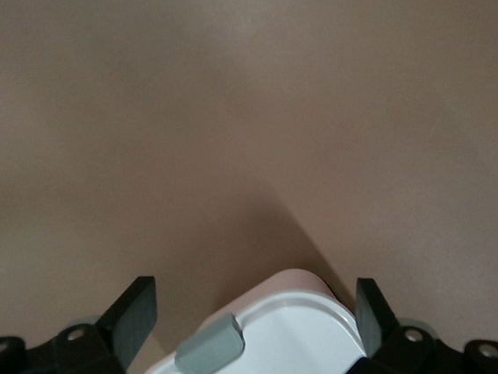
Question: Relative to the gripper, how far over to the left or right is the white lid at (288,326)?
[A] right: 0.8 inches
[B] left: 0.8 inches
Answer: [A]

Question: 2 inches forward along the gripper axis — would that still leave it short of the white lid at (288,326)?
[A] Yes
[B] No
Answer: [A]

